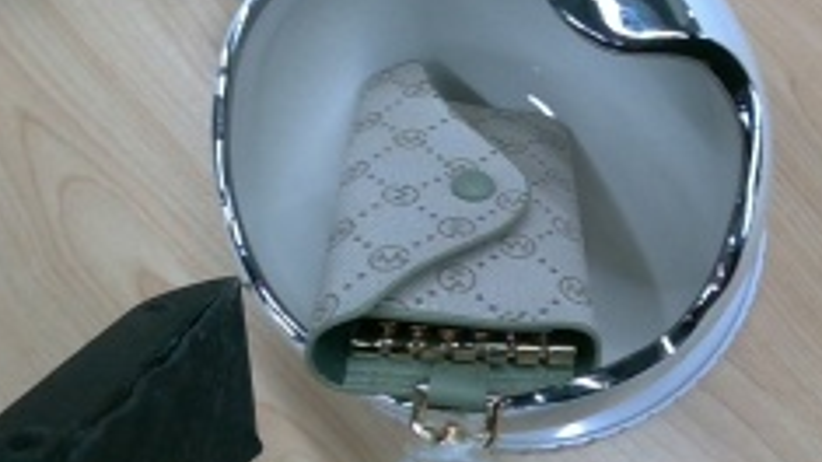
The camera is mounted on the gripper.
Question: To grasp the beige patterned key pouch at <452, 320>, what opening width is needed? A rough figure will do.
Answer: 6 centimeters

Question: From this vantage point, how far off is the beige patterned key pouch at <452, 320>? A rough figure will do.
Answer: 16 centimeters

